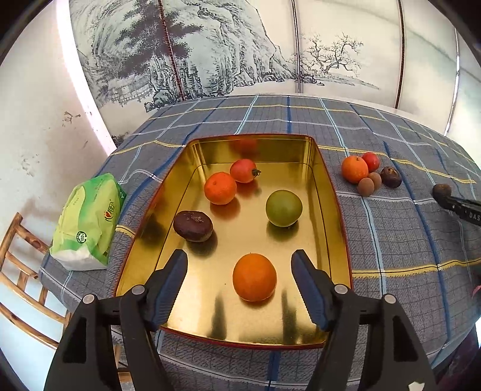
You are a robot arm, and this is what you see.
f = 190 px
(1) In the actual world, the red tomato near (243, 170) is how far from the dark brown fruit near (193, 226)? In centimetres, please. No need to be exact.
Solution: I'd say 10 centimetres.
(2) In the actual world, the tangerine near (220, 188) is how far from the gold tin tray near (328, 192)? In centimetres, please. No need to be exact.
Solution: I'd say 12 centimetres.
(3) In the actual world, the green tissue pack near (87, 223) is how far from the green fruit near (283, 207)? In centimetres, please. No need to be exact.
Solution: I'd say 23 centimetres.
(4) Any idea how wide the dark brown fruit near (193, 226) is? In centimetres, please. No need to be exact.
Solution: I'd put it at 4 centimetres.
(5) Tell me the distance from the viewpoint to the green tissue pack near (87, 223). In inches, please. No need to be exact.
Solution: 7 inches, roughly.
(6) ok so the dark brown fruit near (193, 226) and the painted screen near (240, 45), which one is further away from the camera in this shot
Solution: The painted screen is the farther one.
